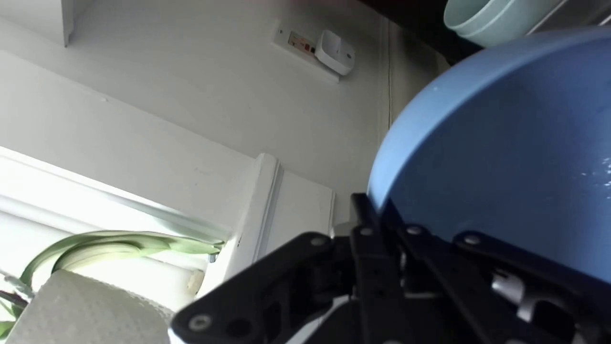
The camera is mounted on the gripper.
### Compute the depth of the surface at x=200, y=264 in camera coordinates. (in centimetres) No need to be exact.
36

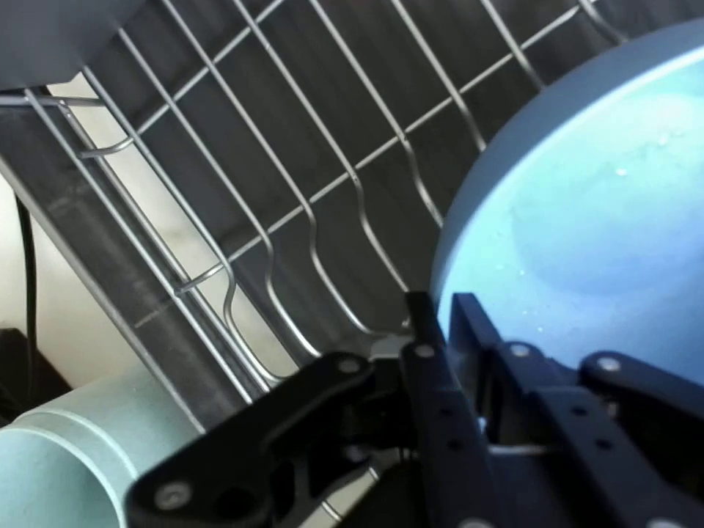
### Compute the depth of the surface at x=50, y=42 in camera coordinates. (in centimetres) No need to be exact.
24

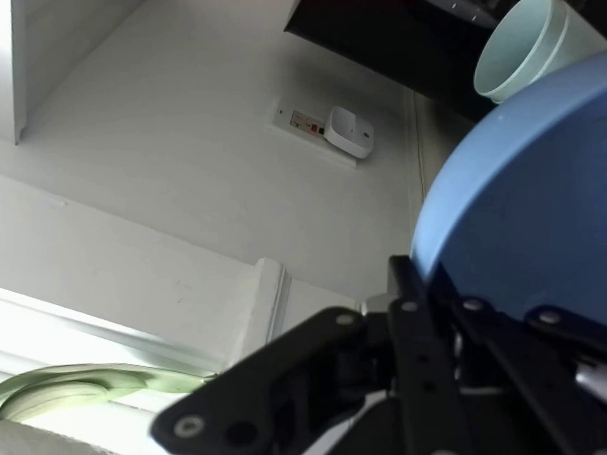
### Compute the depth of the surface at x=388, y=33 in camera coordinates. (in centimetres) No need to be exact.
50

